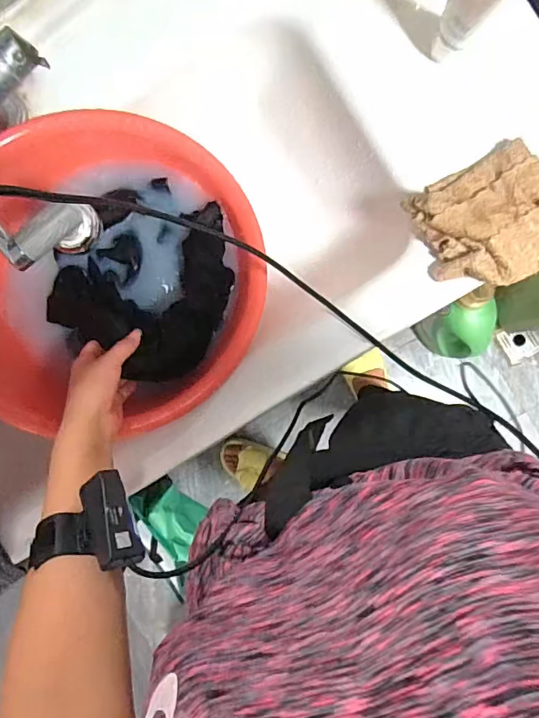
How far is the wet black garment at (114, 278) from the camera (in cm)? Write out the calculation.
Edges: (54, 257), (228, 304)
Physical size ≈ 21.0 cm
Size in the image = √((228 − 54)² + (304 − 257)²) = 180 px
Focal length ≈ 500 px
Depth = focal length × physical size / size in the image = 500 × 21.0 / 180 = 58.3 cm
